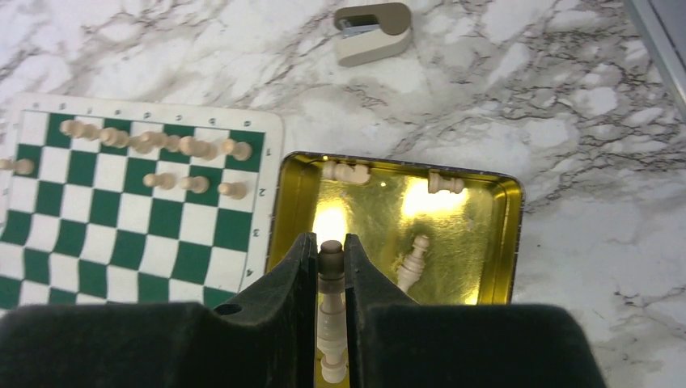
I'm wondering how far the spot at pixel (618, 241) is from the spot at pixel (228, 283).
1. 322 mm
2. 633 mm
1.

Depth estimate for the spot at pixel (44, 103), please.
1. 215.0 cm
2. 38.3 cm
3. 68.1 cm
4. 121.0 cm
2.

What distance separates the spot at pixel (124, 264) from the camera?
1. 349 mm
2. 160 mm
1.

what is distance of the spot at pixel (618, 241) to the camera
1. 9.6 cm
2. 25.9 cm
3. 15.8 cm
2.

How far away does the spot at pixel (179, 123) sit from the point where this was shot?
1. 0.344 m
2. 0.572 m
1.

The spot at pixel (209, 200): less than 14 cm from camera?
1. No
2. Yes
1.

